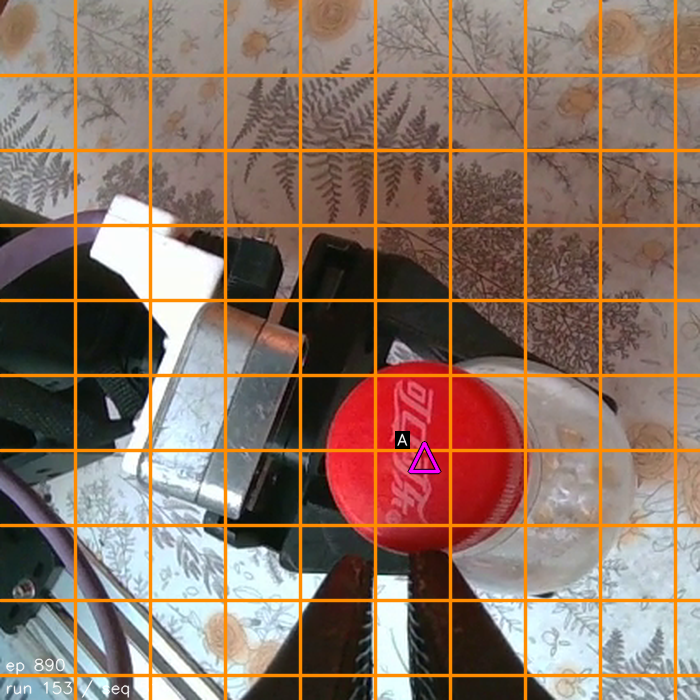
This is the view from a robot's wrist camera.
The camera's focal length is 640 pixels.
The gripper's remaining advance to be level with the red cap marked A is 1.0 cm.
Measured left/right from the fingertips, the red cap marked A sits 0.5 cm right.
